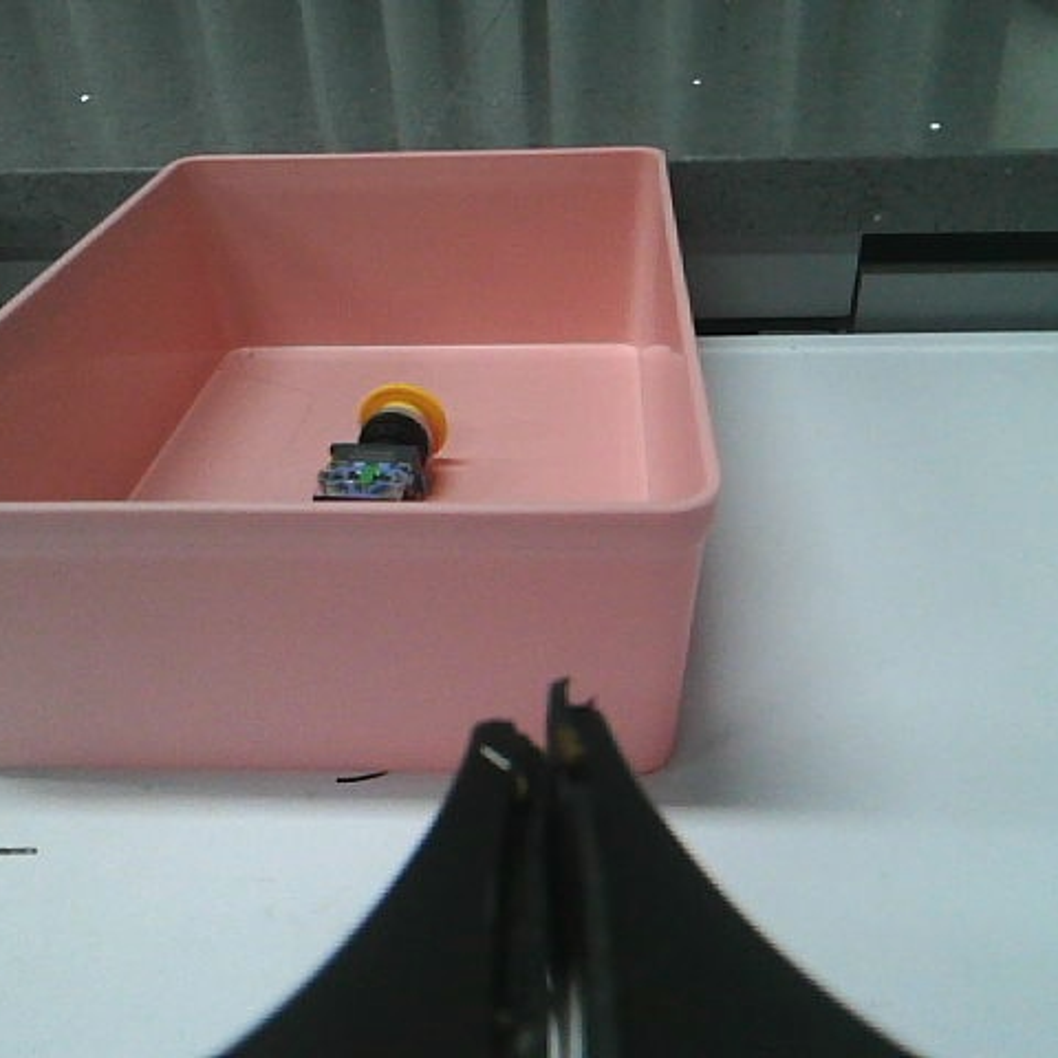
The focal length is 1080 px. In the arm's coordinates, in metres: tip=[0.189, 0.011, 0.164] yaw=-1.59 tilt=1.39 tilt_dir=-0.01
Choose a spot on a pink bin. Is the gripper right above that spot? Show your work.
Pink bin: pixel (263, 596)
Spot straight below the gripper: below the image
Gap right in the image ≈ -0.076 m
Gap up in the image ≈ 0.146 m
Image right, in the arm's axes = (cos(yaw), sin(yaw)) = (cos(-1.59), sin(-1.59)) = (-0.019, -1.000)
Image up, in the arm's axes = (-sin(yaw), cos(yaw)) = (1.000, -0.019)
Move = gap right × image right + gap up × image up = -0.076 × (-0.019, -1.000) + 0.146 × (1.000, -0.019) = (0.147, 0.073) m
New position = tip + move = (0.189, 0.011) + (0.147, 0.073) = (0.336, 0.084) m
Length of the move = √(0.147² + 0.073²) = 0.164 m
Lined up (within 0.02 m)? 0.164 ≥ 0.02, so no
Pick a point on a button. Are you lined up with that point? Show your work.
Button: pixel (382, 448)
Spot straight below the gripper: below the image
Gap right in the image ≈ -0.066 m
Gap up in the image ≈ 0.290 m
Image right, in the arm's axes = (cos(yaw), sin(yaw)) = (cos(-1.59), sin(-1.59)) = (-0.019, -1.000)
Image up, in the arm's axes = (-sin(yaw), cos(yaw)) = (1.000, -0.019)
Move = gap right × image right + gap up × image up = -0.066 × (-0.019, -1.000) + 0.290 × (1.000, -0.019) = (0.291, 0.060) m
New position = tip + move = (0.189, 0.011) + (0.291, 0.060) = (0.480, 0.071) m
Length of the move = √(0.291² + 0.060²) = 0.297 m
Lined up (within 0.02 m)? 0.297 ≥ 0.02, so no
